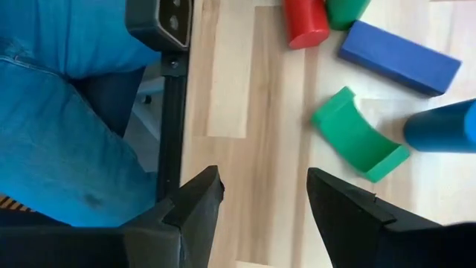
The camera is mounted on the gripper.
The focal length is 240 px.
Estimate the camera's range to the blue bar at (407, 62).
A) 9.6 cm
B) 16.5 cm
B
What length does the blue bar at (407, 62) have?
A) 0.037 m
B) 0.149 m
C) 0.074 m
C
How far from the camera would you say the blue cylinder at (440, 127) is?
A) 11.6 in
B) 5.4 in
B
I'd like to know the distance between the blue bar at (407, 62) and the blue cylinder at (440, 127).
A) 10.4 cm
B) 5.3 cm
B
